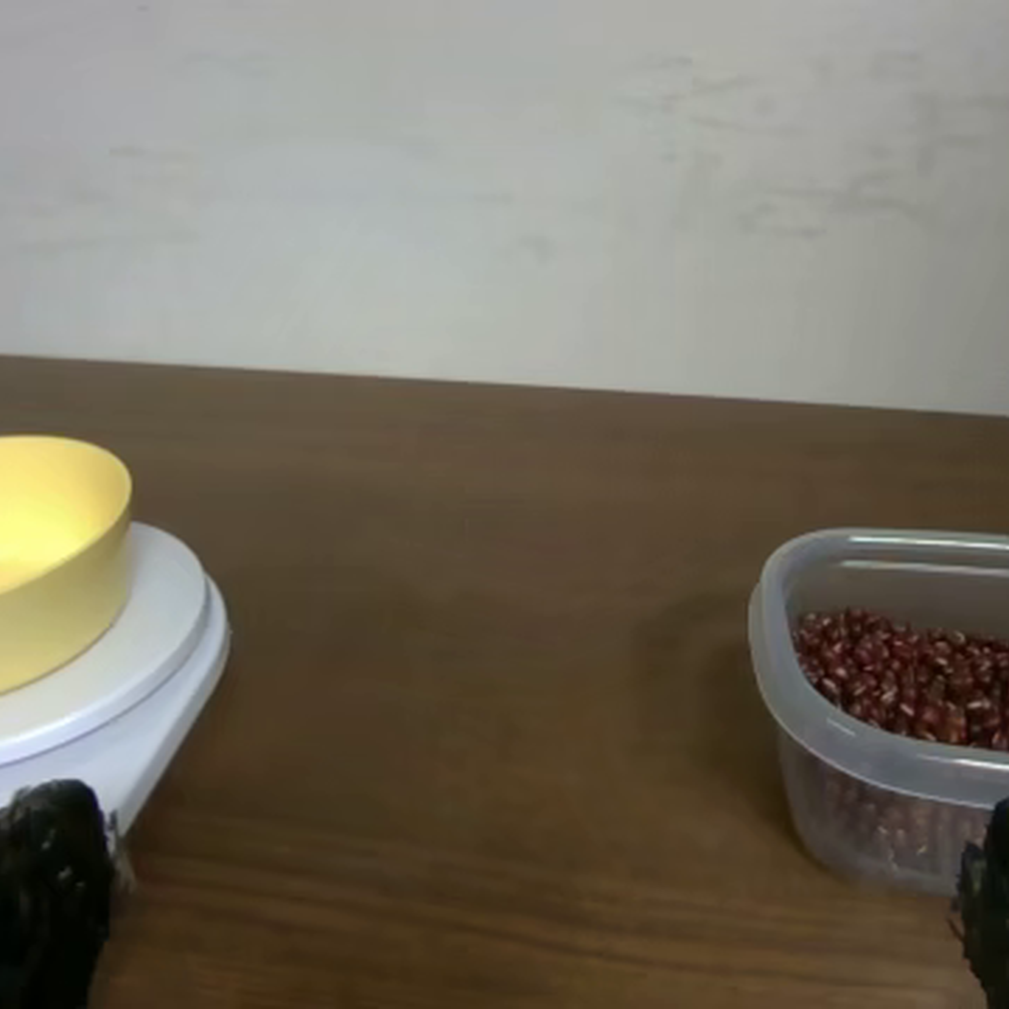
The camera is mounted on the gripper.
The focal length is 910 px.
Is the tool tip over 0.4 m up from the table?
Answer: No
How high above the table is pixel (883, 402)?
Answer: 0.000 m
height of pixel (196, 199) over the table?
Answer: 0.117 m
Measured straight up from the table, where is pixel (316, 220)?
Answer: 0.107 m
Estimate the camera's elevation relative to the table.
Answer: 0.249 m
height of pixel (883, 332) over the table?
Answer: 0.052 m
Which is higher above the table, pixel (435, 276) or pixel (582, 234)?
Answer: Pixel (582, 234)
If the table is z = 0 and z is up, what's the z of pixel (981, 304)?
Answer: 0.074 m
